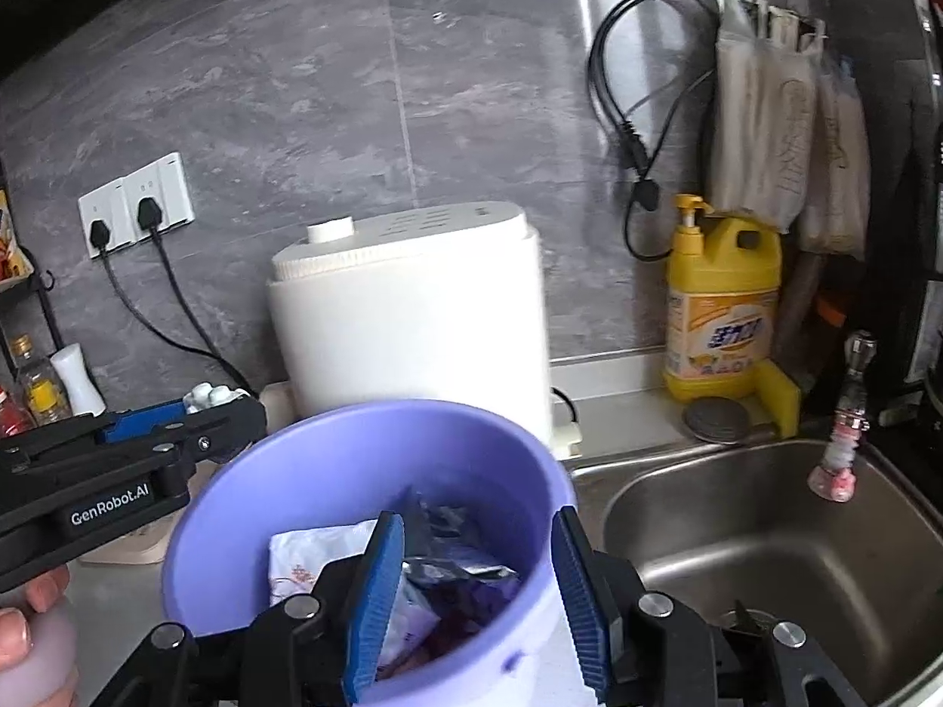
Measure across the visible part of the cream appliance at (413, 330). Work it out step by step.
Physical span ≈ 18.7 cm
Endpoints: (279, 342), (545, 320)
Apparent span = √((545 − 279)² + (342 − 320)²) = 267 px
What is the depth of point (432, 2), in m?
0.349
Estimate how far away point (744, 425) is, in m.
0.453
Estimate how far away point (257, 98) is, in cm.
38.1
